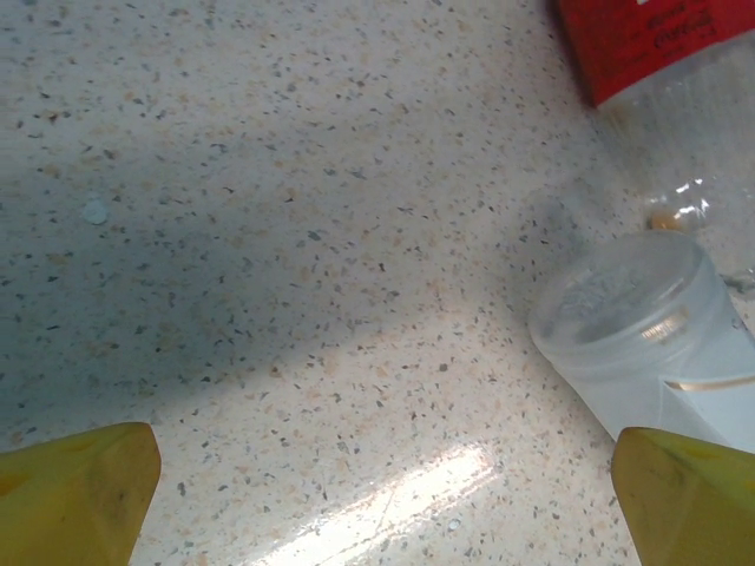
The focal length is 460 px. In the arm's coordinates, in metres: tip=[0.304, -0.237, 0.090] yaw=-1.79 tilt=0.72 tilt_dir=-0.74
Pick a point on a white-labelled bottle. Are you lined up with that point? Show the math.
White-labelled bottle: pixel (643, 342)
Spot straight below the gripper: (298, 404)
Offset right in the image ≈ 0.101 m
Offset up in the image ≈ 0.022 m
Image right, in the arm's axes = (cos(yaw), sin(yaw)) = (cos(-1.79), sin(-1.79)) = (-0.217, -0.976)
Image up, in the arm's axes = (-sin(yaw), cos(yaw)) = (0.976, -0.217)
Move = offset right × image right + offset up × image up = 0.101 × (-0.217, -0.976) + 0.022 × (0.976, -0.217) = (0.000, -0.103) m
Target = tip + move = (0.304, -0.237) + (0.000, -0.103) = (0.304, -0.340) m
Length of the move = √(0.000² + (-0.103)²) = 0.103 m
Lined up (within 0.02 m)? 0.103 ≥ 0.02, so no
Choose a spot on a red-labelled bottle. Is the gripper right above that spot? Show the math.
Red-labelled bottle: pixel (661, 47)
Spot straight below the gripper: (298, 404)
Offset right in the image ≈ 0.128 m
Offset up in the image ≈ 0.138 m
Image right, in the arm's axes = (cos(yaw), sin(yaw)) = (cos(-1.79), sin(-1.79)) = (-0.217, -0.976)
Image up, in the arm's axes = (-sin(yaw), cos(yaw)) = (0.976, -0.217)
Move = offset right × image right + offset up × image up = 0.128 × (-0.217, -0.976) + 0.138 × (0.976, -0.217) = (0.107, -0.155) m
Target = tip + move = (0.304, -0.237) + (0.107, -0.155) = (0.411, -0.392) m
Length of the move = √(0.107² + (-0.155)²) = 0.188 m
Lined up (within 0.02 m)? 0.188 ≥ 0.02, so no
